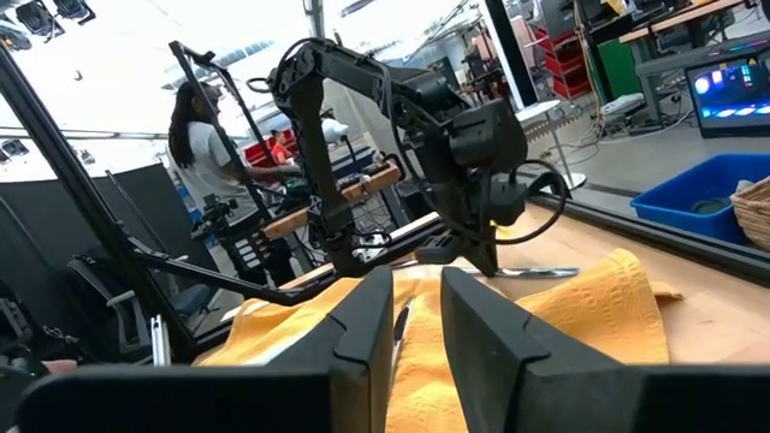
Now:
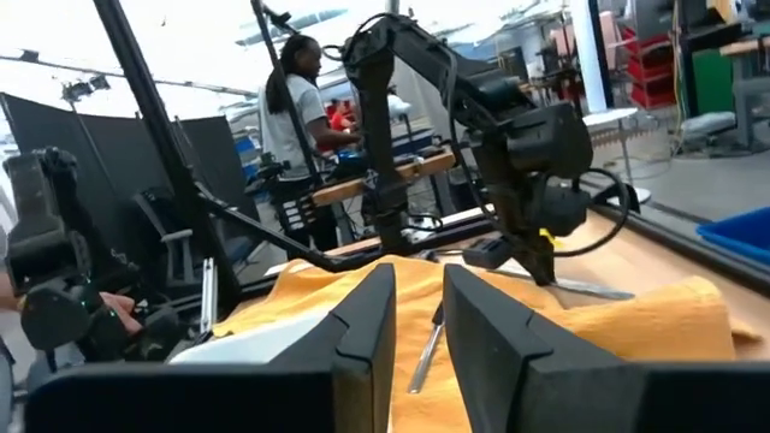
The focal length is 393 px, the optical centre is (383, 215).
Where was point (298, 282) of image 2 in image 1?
[255, 322]
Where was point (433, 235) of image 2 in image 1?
[384, 250]
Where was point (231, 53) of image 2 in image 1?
[159, 98]
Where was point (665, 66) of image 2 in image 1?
[577, 58]
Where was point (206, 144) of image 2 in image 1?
[144, 195]
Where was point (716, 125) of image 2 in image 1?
[630, 105]
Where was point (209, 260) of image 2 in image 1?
[156, 317]
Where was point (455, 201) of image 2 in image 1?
[408, 212]
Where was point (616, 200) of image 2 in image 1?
[548, 189]
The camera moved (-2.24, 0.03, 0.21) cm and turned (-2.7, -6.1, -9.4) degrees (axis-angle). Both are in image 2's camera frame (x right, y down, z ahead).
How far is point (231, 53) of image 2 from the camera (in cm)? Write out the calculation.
Same point in image 1: (159, 98)
Lens distortion: small
With the camera's turn undone = (159, 98) rotated by (2.7, 6.1, 9.4) degrees = (230, 53)
Parallax in x = 230 - 231 = -1 px, too small to triangulate
Depth by eye ≈ 464.1 cm
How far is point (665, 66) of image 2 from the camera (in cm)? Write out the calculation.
Same point in image 1: (577, 58)
Lens distortion: small
With the camera's turn undone = (577, 58) rotated by (2.7, 6.1, 9.4) degrees = (664, 66)
Parallax in x = 664 - 665 = -1 px, too small to triangulate
Depth by eye ≈ 412.8 cm
